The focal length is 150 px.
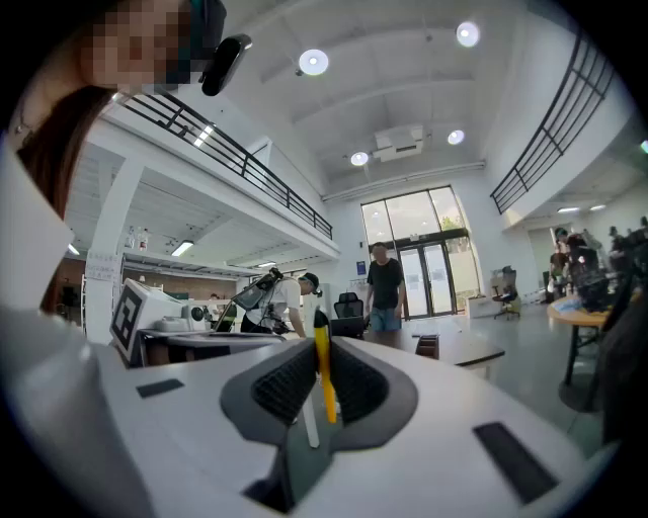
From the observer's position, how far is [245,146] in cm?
323.9

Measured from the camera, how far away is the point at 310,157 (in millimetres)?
4434

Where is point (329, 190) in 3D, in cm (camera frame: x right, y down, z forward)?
(15.0, -261.2, 553.5)

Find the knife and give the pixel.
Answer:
(324, 375)

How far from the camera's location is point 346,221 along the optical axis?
5.26m

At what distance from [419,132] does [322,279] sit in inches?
213.21

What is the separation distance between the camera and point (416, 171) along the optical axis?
4265 millimetres

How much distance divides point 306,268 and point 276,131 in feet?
14.41

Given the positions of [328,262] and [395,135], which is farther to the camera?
[328,262]

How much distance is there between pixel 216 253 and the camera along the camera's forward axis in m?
3.77

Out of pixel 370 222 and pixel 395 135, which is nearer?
pixel 395 135

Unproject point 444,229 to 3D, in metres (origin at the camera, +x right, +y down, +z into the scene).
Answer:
(3.873, -0.977, 4.189)

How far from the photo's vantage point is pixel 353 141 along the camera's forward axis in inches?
156.52

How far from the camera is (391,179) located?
4.44 m

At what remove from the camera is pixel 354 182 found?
17.055 ft

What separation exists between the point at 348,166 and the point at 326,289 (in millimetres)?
4416

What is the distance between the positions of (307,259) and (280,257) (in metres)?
0.99
